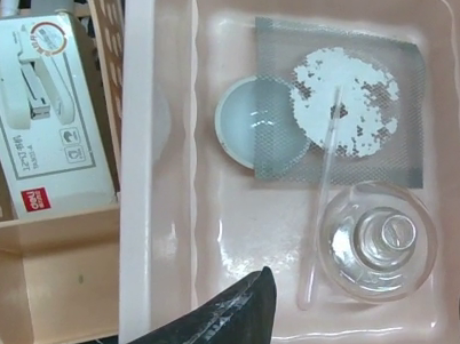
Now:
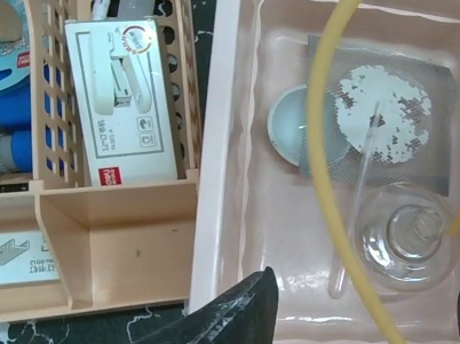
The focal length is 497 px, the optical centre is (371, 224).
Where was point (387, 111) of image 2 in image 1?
[349, 99]
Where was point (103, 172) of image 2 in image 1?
[27, 194]
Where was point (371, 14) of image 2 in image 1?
out of view
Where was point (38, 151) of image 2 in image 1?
out of view
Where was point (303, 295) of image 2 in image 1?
hidden
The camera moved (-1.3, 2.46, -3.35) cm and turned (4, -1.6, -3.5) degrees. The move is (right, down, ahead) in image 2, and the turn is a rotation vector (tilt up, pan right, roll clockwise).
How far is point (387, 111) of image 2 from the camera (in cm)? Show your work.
Same point in image 1: (349, 99)
Lens distortion: small
With the camera's turn undone = (349, 99) rotated by (-4, 1.6, 3.5) degrees = (370, 135)
Disparity in y = 135 − 111 = 24 px
Pixels from centre = 135 − 224 = -89 px
Depth = (focal length × move down − pixels from centre × move ahead) ÷ disparity = (497 × 2.46 − (-89) × (-3.35)) ÷ 24 = (1222.62 − 298.15) ÷ 24 = 924.47 ÷ 24 = 38.5 cm
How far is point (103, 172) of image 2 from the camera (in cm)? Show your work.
Same point in image 1: (27, 194)
Lens distortion: too large to triangulate
Depth ≈ 31.5 cm
